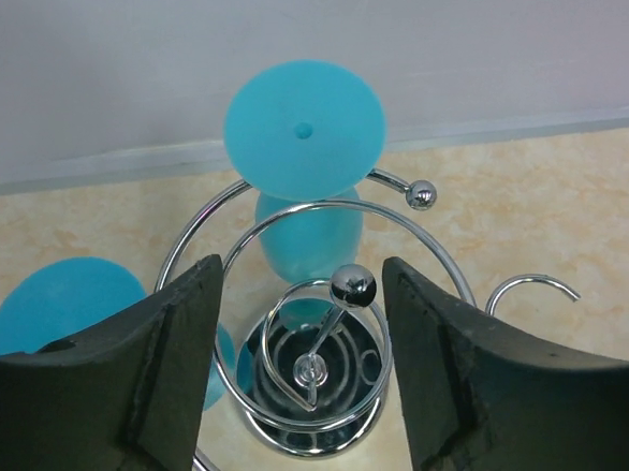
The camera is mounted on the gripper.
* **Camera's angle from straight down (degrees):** 19
